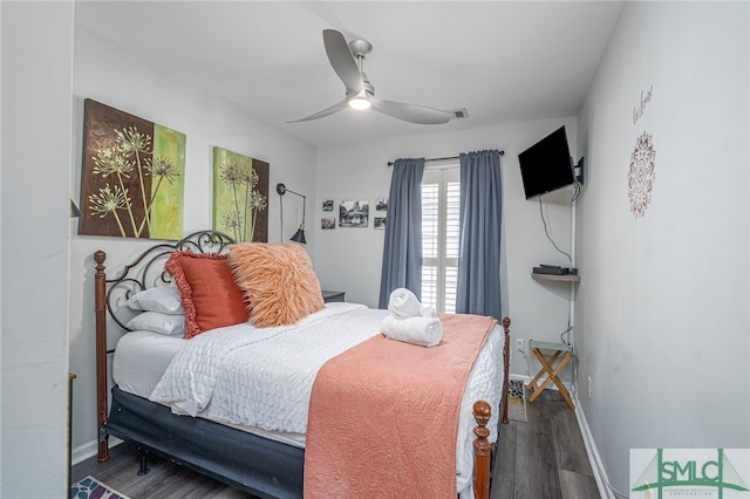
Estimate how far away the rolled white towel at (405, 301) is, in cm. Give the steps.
Edges: (387, 306), (421, 306)
Actual size ≈ 20.1 cm
Apparent size = 421 − 387 = 34 px
Focal length ≈ 340 px
Depth = focal length × actual size / apparent size = 340 × 20.1 / 34 = 201.0 cm
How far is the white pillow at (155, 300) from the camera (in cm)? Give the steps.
Edges: (126, 301), (181, 301)
Actual size ≈ 34.4 cm
Apparent size = 181 − 126 = 55 px
Depth = focal length × actual size / apparent size = 340 × 34.4 / 55 = 212.7 cm
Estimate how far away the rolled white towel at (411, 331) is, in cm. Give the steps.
Edges: (380, 328), (443, 333)
Actual size ≈ 34.8 cm
Apparent size = √((443 − 380)² + (333 − 328)²) = 63 px
Depth = focal length × actual size / apparent size = 340 × 34.8 / 63 = 187.8 cm
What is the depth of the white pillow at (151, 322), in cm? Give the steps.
Edges: (127, 322), (184, 327)
Actual size ≈ 35.0 cm
Apparent size = √((184 − 127)² + (327 − 322)²) = 57 px
Depth = focal length × actual size / apparent size = 340 × 35.0 / 57 = 208.8 cm
